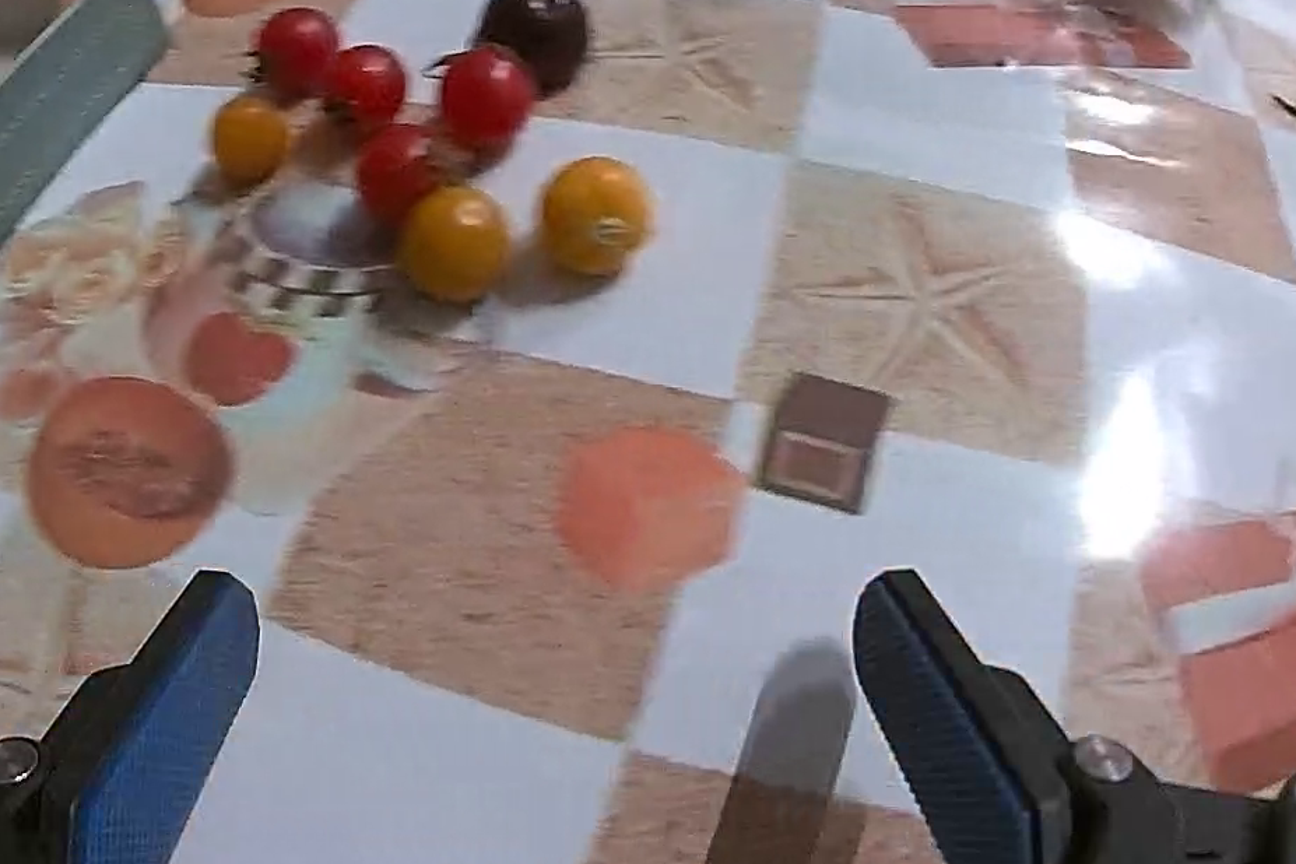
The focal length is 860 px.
[request] If this photo were flipped vertically, top to bottom, would the small yellow fruit at 250,134 be on the right or left side of the round yellow tomato at 592,204?
[reply] left
[request] If you cropped inward from the right edge of this photo, which would be cut off first, the round yellow tomato at 592,204 or the small red tomato at 366,84?
[reply] the round yellow tomato
